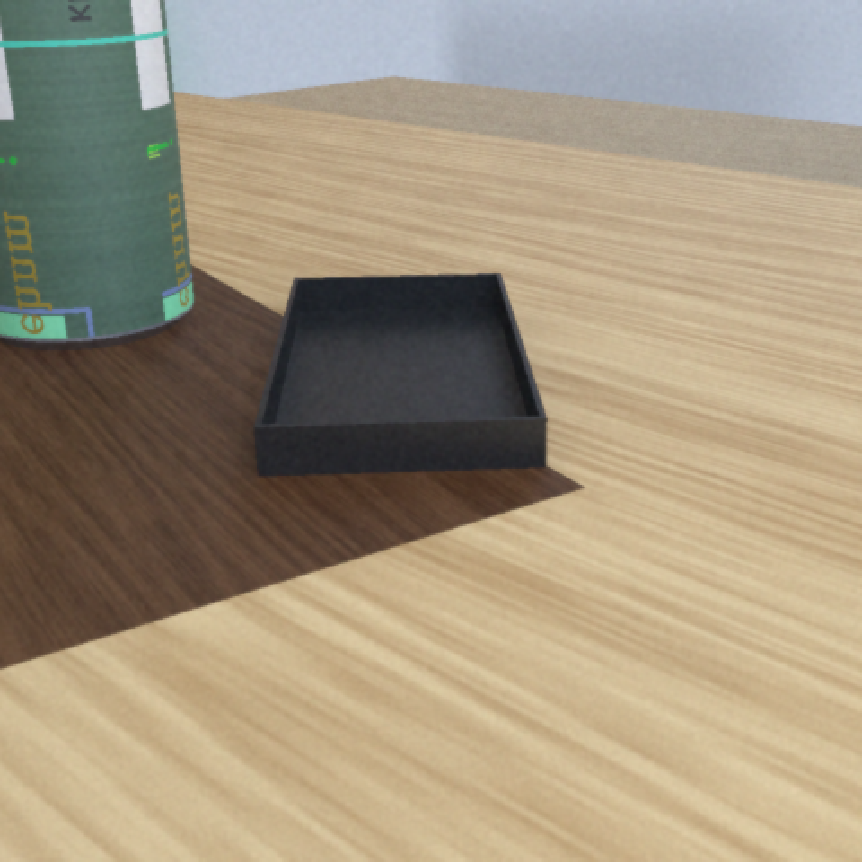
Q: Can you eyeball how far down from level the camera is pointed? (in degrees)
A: 23 deg.
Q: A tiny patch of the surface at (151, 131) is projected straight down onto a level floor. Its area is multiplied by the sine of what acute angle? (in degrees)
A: 0 deg.
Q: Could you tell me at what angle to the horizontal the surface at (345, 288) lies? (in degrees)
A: 89 deg.
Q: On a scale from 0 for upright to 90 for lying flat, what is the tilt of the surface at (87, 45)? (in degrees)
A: 0 deg.
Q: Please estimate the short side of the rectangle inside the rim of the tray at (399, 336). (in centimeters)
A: 6.3 centimetres.
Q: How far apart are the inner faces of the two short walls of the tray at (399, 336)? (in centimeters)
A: 12.0 centimetres.
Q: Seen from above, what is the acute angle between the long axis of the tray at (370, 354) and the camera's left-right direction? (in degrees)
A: 88 deg.
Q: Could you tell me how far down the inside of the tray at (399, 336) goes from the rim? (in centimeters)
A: 1.1 centimetres.
